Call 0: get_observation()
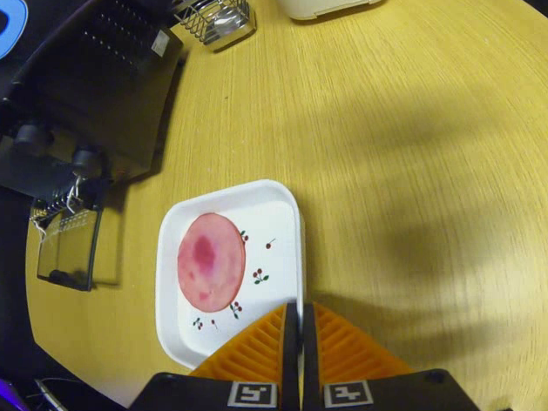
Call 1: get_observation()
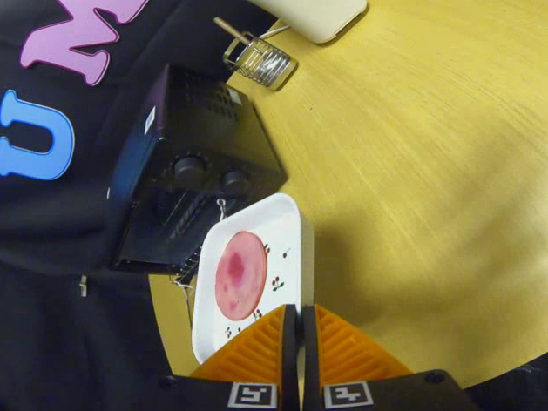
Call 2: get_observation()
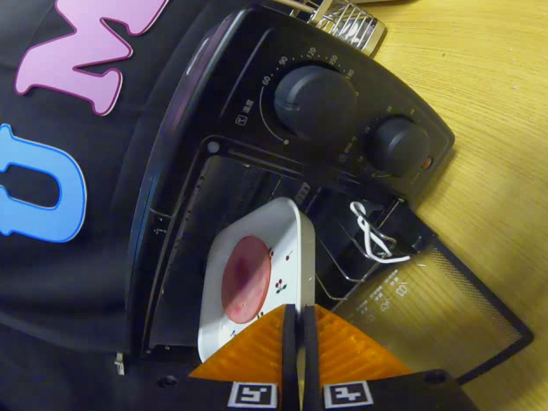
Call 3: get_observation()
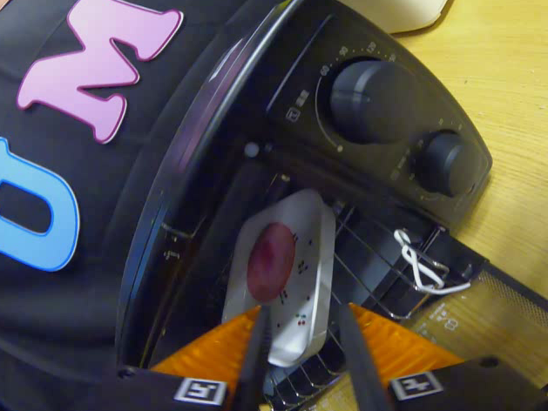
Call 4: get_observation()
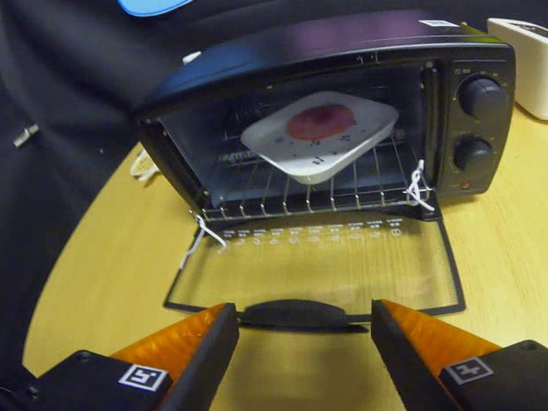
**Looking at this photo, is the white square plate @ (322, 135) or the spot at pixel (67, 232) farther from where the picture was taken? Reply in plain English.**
My answer is the spot at pixel (67, 232).

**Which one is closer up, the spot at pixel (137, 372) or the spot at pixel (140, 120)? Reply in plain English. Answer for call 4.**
It looks like the spot at pixel (137, 372) is nearer.

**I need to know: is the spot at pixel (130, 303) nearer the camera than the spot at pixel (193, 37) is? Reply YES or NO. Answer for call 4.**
YES

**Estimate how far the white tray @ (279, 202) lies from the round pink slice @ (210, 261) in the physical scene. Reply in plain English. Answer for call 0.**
7.6 centimetres

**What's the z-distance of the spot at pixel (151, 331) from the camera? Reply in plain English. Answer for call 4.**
Around 27.2 centimetres.

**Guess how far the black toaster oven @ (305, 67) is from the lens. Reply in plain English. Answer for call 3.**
8.8 centimetres or so.

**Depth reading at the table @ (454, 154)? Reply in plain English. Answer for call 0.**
Maybe 16.5 centimetres.

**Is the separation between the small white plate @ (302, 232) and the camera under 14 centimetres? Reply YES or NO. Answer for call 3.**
NO

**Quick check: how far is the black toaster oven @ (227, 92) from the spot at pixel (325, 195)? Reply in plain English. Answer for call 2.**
Just about 18.2 centimetres.

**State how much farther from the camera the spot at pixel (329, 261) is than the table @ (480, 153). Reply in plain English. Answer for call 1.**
About 11.4 centimetres.

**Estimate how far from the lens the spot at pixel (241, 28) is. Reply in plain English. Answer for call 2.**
Approximately 9.2 centimetres.

